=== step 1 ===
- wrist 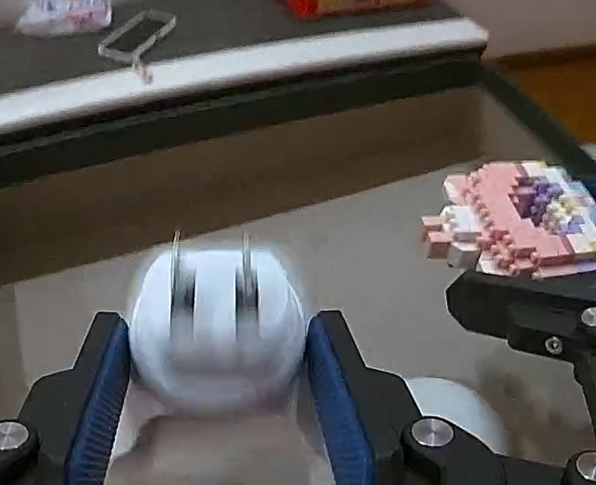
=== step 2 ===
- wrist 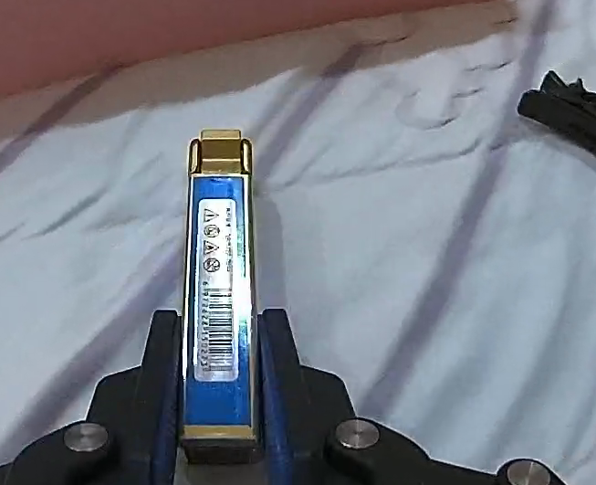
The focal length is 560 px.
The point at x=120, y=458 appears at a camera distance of 3 inches.
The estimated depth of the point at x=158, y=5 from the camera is 7 inches.
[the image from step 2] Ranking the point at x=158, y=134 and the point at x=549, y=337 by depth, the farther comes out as the point at x=158, y=134.
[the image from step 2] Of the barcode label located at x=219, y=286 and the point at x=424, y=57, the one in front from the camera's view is the barcode label located at x=219, y=286.
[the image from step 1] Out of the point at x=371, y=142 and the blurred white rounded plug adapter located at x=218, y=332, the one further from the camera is the point at x=371, y=142.
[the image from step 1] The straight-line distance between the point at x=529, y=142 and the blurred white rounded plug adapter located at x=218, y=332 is 9 inches.
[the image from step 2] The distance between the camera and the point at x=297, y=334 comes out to 5 inches.
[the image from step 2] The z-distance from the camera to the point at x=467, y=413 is 5 inches.
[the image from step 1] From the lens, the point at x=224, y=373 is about 4 inches away.
